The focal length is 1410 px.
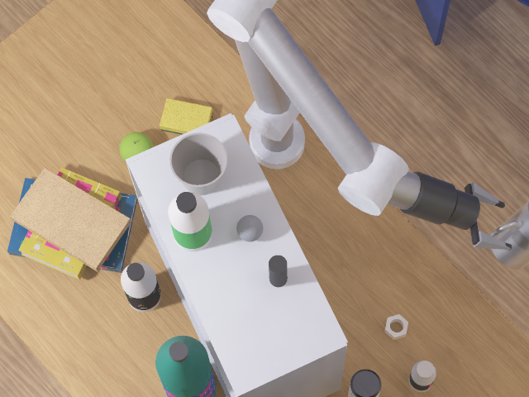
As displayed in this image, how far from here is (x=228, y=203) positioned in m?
2.288

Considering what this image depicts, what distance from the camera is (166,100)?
8.845 feet

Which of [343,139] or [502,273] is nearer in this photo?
[343,139]

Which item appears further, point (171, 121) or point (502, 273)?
point (502, 273)

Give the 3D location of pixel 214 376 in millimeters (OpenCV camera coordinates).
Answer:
(-90, 320, 2543)

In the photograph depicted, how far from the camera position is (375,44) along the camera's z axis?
3424mm

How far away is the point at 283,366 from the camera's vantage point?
7.210 feet

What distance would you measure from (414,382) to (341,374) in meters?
0.154

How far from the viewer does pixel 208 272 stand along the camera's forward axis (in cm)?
225.0

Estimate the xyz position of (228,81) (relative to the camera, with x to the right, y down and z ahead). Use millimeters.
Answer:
(-70, -226, 2733)

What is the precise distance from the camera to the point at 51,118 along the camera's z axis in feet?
8.906

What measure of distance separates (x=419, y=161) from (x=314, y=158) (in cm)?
69.9

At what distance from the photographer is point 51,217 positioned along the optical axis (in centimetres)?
257.1

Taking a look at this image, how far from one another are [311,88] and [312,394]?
572mm

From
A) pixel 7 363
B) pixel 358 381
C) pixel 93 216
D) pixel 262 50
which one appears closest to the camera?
pixel 262 50

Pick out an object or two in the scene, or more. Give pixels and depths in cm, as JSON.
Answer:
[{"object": "cup", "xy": [198, 162], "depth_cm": 230.8}, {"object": "sponge", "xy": [184, 116], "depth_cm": 268.3}]

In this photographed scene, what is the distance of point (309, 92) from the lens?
2202 millimetres

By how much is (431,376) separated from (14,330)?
2.494 feet
